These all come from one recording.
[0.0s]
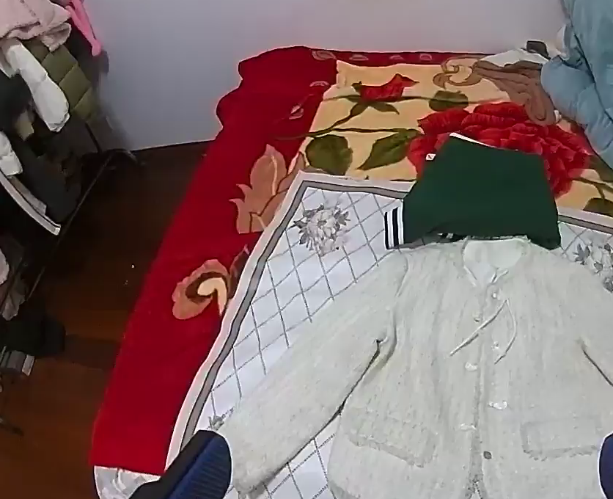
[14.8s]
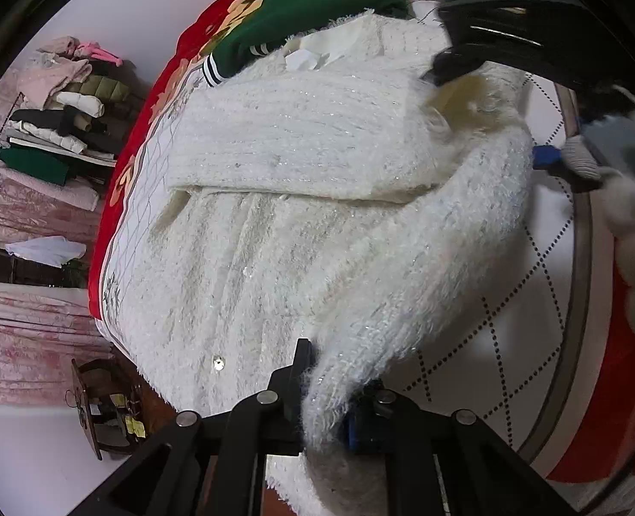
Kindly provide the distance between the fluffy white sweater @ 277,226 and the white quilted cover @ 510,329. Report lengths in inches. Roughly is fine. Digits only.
9
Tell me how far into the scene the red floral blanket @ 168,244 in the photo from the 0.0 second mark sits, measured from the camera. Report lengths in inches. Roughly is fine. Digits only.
42
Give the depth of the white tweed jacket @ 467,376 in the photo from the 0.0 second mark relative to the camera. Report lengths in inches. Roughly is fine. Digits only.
28
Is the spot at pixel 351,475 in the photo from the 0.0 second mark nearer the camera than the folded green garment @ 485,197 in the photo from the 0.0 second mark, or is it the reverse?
spot at pixel 351,475 in the photo from the 0.0 second mark
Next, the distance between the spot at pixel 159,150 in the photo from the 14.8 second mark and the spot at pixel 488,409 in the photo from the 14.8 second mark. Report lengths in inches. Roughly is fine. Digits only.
27
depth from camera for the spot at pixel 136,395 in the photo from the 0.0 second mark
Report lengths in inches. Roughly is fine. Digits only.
33
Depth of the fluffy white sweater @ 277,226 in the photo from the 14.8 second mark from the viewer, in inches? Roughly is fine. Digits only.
10
